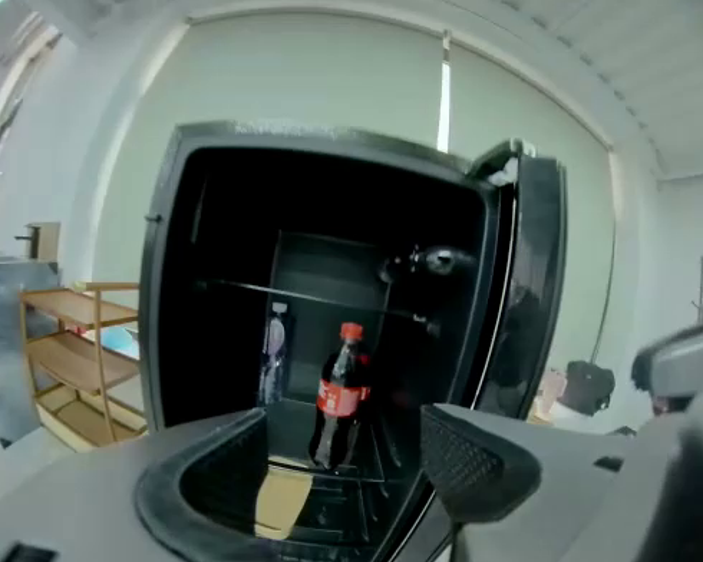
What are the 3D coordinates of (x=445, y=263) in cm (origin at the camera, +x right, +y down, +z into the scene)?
(10.3, -2.1, 22.8)

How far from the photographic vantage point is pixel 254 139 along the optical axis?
19.4 cm

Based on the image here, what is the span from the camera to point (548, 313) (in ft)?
0.48

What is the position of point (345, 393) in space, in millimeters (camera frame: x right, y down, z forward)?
(-9, 154, 271)

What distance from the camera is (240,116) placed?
3.045 feet

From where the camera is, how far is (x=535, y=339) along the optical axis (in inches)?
5.84

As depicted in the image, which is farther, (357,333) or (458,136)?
(458,136)

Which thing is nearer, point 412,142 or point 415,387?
point 412,142

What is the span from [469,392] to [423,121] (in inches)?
50.58

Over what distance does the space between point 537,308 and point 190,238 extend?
0.36m

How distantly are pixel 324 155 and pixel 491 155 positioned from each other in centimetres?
16.4

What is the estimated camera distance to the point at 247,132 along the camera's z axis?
194mm

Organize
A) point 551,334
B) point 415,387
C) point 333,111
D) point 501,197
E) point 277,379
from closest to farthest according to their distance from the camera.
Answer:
point 551,334 → point 501,197 → point 415,387 → point 277,379 → point 333,111

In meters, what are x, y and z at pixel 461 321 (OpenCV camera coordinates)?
(0.110, 0.039, 0.199)

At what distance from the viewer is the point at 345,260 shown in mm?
500

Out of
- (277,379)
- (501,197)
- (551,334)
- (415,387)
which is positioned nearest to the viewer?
(551,334)

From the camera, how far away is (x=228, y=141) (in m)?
0.19

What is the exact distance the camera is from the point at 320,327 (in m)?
0.50

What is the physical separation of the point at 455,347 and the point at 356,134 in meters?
0.23

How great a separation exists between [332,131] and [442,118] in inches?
47.31

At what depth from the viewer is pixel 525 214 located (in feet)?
0.52

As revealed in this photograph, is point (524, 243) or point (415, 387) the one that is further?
point (415, 387)

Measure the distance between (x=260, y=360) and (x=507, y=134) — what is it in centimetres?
168.2
